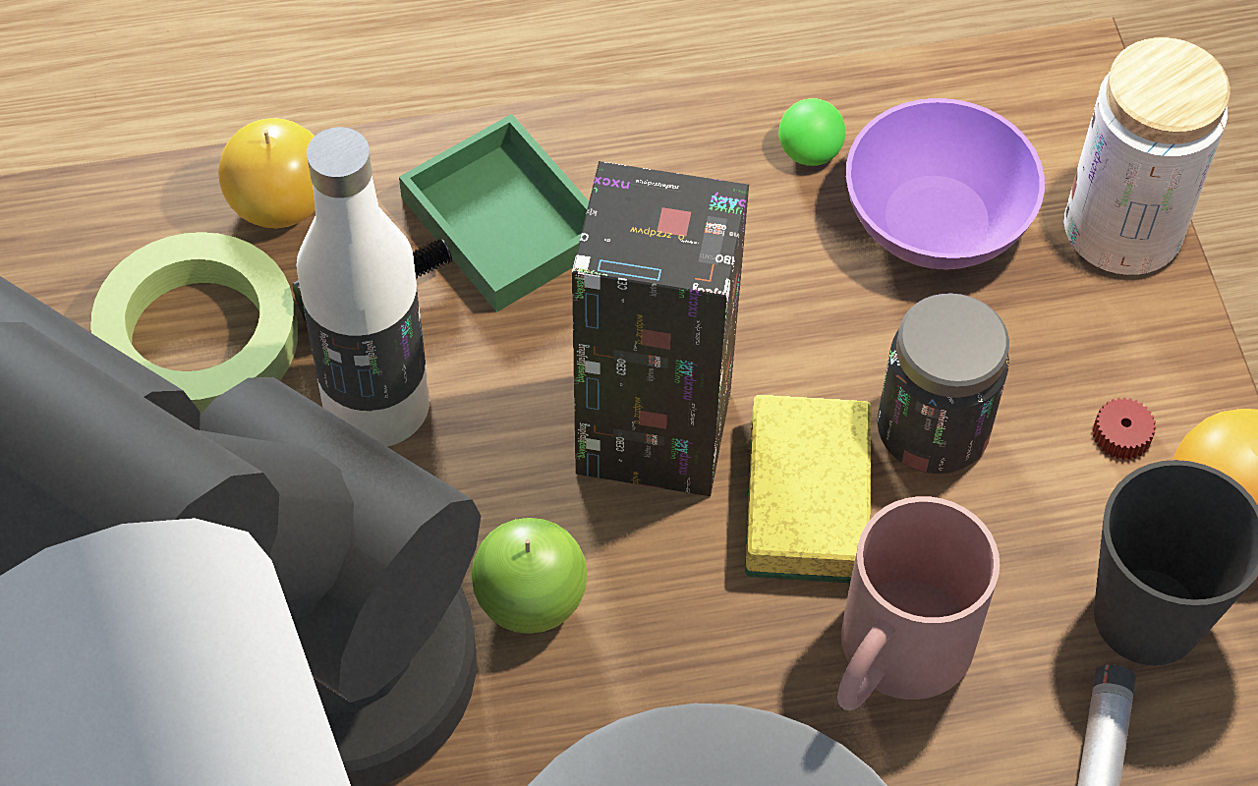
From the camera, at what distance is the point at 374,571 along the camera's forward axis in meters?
1.06

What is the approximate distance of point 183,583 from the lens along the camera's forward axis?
612 mm

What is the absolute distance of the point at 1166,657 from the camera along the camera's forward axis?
124.5 centimetres

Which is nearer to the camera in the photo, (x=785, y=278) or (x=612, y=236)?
(x=612, y=236)

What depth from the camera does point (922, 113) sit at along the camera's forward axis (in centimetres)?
140.3

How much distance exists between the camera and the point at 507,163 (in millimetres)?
1422

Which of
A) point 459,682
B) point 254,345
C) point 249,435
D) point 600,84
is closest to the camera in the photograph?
point 249,435

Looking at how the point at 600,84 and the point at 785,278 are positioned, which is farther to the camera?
the point at 600,84

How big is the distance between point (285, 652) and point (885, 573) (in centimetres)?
68.3

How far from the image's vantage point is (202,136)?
239.4 centimetres

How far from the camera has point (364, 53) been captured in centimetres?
245.2

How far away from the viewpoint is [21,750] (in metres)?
0.59

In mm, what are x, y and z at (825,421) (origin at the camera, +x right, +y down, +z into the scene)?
(107, 16, 1300)

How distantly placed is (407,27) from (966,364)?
1.35m

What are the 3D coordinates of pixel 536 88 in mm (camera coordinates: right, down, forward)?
(-95, -311, 2430)

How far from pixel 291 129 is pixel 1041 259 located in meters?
0.44

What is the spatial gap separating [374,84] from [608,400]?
4.125ft
